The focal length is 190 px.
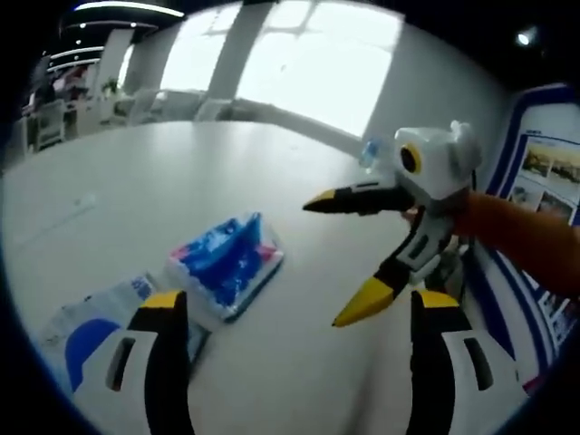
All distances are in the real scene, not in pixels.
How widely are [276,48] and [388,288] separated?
272.3 cm

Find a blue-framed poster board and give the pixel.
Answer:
(544,172)

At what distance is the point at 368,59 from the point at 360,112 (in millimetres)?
677

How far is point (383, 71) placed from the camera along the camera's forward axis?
148.9cm

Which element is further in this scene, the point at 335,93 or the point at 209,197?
the point at 335,93

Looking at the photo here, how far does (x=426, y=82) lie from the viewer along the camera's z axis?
1343mm

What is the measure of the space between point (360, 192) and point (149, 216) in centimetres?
30.5

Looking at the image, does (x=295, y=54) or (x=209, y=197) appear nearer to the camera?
(x=209, y=197)

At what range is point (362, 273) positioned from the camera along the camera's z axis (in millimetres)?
296

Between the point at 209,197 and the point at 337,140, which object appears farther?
the point at 337,140

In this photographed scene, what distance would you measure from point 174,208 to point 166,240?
0.254 feet

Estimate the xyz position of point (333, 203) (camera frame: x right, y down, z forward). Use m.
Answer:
(0.044, -0.012, 0.233)

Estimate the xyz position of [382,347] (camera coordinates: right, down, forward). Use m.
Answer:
(0.105, 0.166, 0.178)

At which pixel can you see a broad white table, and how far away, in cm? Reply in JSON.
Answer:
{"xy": [181, 189], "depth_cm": 32.3}

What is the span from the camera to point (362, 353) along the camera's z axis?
0.551 feet

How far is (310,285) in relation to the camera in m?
0.242

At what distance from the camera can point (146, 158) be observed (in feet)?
1.229

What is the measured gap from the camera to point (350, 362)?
0.156 meters

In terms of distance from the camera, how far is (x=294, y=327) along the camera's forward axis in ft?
0.596
